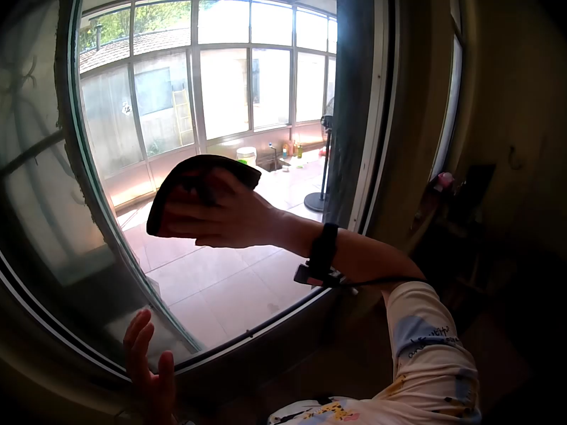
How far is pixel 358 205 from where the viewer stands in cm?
66.7

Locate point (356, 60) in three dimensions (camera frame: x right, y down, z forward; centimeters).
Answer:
(19.9, -41.5, 46.5)

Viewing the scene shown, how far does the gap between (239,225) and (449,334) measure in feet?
1.00

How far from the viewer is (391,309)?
0.825 ft

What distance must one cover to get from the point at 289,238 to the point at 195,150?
338.8cm

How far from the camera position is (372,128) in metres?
0.51

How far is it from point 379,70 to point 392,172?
268 mm

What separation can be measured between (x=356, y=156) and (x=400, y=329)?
0.51 metres

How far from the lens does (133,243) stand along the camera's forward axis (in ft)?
6.54

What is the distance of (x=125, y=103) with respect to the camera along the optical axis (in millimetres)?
4176

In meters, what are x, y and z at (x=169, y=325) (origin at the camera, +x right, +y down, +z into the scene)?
(-0.371, 0.368, 0.571)

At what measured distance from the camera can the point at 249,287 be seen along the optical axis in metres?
1.69

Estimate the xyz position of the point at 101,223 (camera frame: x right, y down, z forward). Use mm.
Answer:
(-371, 21, 330)

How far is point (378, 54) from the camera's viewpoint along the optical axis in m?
0.40

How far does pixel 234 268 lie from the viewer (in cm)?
185.5

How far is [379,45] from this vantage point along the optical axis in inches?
15.05
